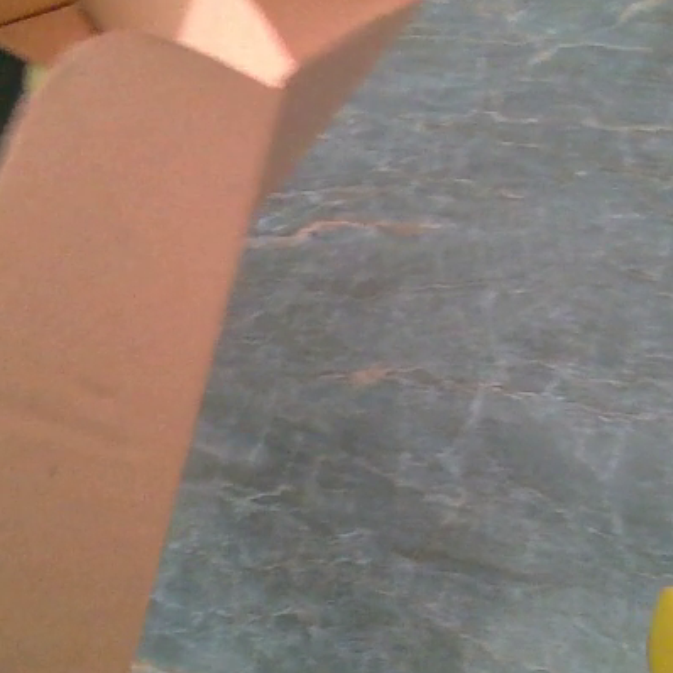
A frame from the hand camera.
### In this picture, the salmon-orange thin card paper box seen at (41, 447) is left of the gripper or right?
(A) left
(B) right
A

